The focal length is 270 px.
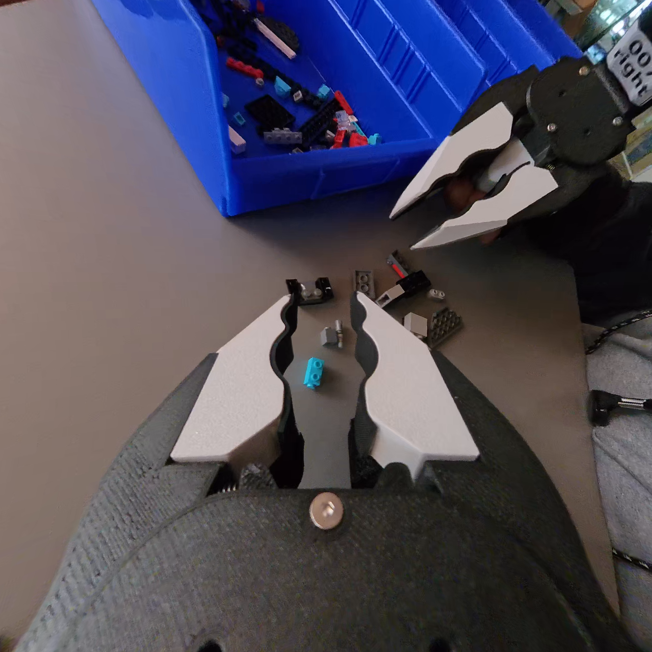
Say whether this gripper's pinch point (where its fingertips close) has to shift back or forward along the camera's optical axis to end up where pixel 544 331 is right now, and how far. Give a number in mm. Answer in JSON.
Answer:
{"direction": "forward", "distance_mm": 141}

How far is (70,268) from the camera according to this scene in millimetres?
145

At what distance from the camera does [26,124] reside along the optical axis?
6.40 inches

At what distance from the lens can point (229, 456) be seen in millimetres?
63

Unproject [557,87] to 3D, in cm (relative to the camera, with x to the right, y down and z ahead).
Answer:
(15.3, -15.8, 18.2)

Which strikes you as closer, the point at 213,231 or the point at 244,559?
the point at 244,559

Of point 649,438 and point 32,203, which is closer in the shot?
point 32,203

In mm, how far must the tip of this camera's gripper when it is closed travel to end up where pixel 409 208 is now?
105

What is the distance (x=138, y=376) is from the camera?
0.456 feet

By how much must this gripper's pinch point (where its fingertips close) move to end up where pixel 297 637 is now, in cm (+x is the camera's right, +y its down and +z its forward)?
(-0.4, 5.9, -11.5)

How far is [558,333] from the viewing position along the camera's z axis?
0.30 meters

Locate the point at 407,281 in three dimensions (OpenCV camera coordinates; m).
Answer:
(0.066, -0.036, 0.222)

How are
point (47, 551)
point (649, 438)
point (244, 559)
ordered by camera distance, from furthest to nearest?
point (649, 438)
point (47, 551)
point (244, 559)

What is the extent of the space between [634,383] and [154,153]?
430 mm

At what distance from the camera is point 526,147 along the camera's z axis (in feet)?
0.65

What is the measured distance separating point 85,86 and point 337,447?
0.29 metres

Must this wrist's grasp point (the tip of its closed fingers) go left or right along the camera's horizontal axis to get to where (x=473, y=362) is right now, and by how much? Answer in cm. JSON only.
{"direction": "right", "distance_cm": 12.6}

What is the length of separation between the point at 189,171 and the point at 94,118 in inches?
2.54

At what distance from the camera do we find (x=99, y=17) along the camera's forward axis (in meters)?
0.21

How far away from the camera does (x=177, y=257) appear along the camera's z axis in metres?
0.17

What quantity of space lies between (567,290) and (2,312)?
0.51m

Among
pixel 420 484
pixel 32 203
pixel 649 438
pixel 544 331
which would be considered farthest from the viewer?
pixel 544 331

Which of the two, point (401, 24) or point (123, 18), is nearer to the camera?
point (123, 18)

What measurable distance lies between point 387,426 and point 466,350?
0.20 metres

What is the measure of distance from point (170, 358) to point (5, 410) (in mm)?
64

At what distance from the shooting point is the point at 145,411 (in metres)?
0.14

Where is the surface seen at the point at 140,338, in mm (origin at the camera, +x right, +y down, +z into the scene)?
(-99, 6, 146)
